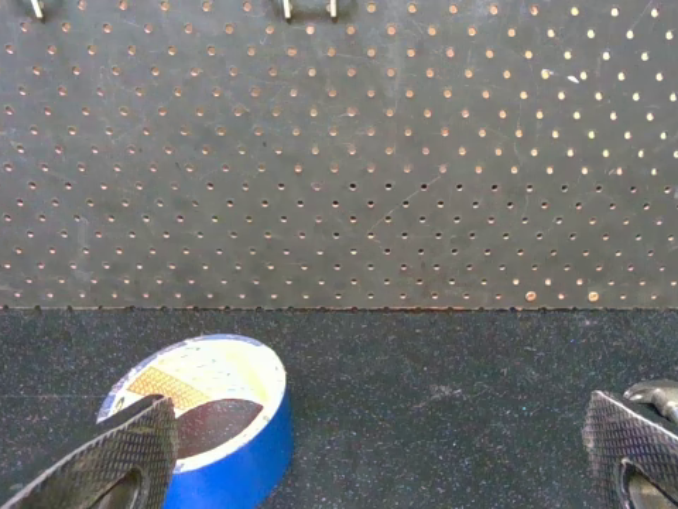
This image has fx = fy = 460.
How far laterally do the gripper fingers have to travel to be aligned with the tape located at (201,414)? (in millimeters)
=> left: 114mm
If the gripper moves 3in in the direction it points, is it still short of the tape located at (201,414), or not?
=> yes
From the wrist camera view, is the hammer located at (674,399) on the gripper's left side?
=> no
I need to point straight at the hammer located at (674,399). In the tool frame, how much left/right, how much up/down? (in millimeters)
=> right: 170mm / down: 127mm
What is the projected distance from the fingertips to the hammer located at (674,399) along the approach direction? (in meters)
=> 0.13m
